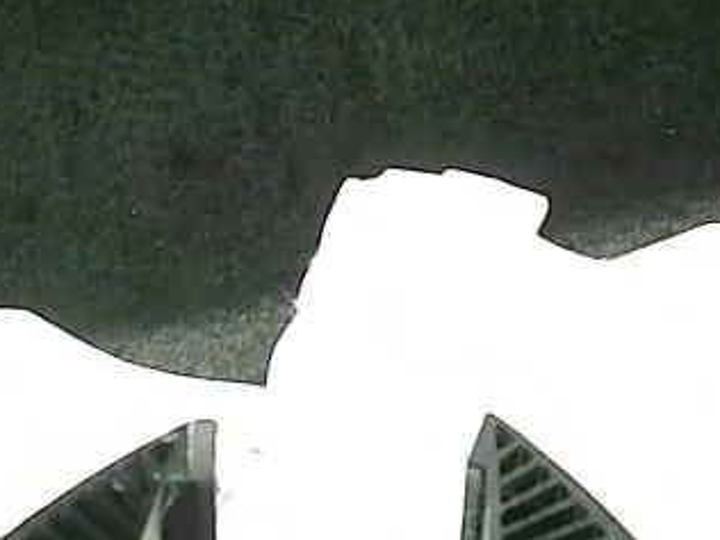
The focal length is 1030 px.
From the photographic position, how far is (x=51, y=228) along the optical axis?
8.37 inches

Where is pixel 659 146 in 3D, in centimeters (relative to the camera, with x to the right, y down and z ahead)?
(6.0, -2.5, 21.4)

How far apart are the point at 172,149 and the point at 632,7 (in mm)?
100

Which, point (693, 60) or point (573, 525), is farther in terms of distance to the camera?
point (693, 60)

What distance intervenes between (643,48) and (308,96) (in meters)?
0.070

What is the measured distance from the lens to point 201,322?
0.680 feet

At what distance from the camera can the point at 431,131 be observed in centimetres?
21.6

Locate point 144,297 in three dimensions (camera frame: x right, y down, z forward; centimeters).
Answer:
(-4.4, 0.6, 20.9)

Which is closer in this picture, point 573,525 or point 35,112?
point 573,525

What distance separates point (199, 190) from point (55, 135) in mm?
34

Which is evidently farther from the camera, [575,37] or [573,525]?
[575,37]

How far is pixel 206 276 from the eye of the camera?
210 millimetres

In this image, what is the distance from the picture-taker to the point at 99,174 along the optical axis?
0.215 meters

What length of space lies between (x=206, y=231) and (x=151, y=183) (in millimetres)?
16

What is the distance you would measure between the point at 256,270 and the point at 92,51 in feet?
0.201

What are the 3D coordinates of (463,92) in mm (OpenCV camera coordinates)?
(21, -37, 218)

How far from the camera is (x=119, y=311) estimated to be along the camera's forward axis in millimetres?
208

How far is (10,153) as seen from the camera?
0.217 meters

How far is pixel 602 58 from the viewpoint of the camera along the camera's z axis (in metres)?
0.219

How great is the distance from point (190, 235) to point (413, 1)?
6.9 centimetres

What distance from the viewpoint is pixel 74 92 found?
220 mm
